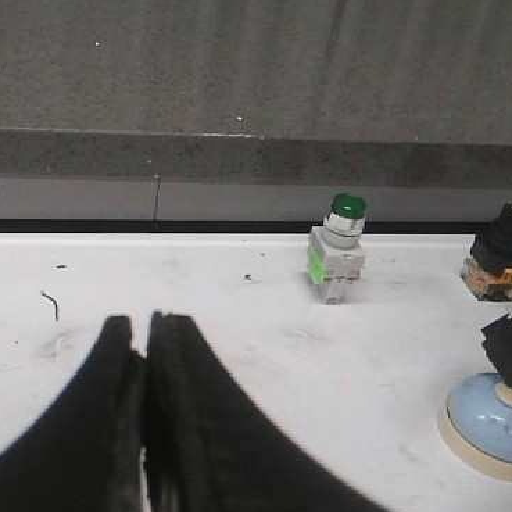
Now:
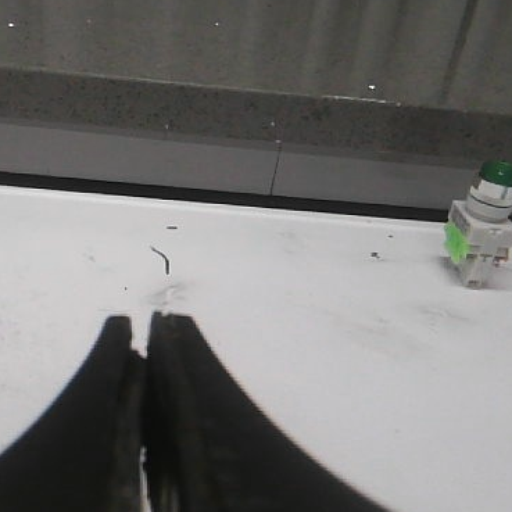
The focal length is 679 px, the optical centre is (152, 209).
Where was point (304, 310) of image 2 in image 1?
hidden
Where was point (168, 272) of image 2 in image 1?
[57, 319]
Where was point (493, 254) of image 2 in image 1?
[346, 276]
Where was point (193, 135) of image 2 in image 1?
[75, 175]
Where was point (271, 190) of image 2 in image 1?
[155, 215]
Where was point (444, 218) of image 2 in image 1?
[311, 229]
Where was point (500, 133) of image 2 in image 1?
[353, 157]
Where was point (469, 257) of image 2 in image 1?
[326, 279]
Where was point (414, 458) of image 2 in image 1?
hidden
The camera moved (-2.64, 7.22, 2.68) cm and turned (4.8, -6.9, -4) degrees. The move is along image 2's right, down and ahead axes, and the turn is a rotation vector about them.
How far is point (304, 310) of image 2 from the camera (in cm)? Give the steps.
Match in image 1: hidden, so can't triangulate
Depth ≈ 42.2 cm
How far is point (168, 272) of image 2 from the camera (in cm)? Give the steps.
Match in image 1: (57, 319)
Lens distortion: small
With the camera's turn undone = (57, 319) rotated by (-4.8, 6.9, 4) degrees = (129, 373)
Shift in y = 373 - 272 = 101 px
Pixels from centre = 373 - 209 = 164 px
Depth = (focal length × move down - pixels from centre × move ahead) / shift = (679 × 7.22 - 164 × 2.68) / 101 = (4902.38 - 439.52) / 101 = 4462.86 / 101 = 44.2 cm
